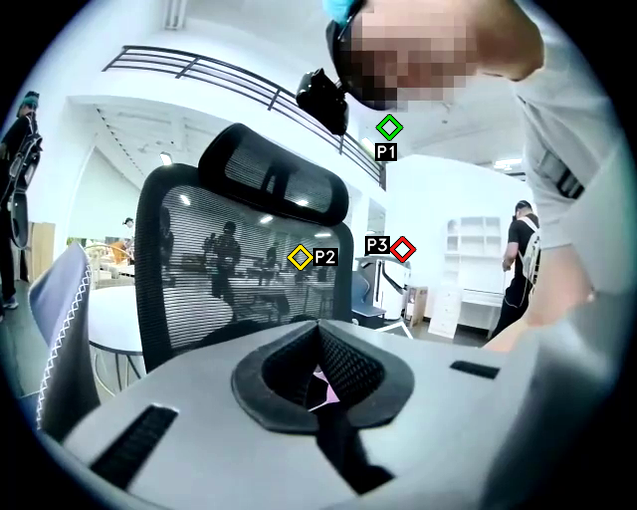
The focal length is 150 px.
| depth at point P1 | 357 centimeters |
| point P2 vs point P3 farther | point P3 |
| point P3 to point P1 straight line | 394 centimeters |
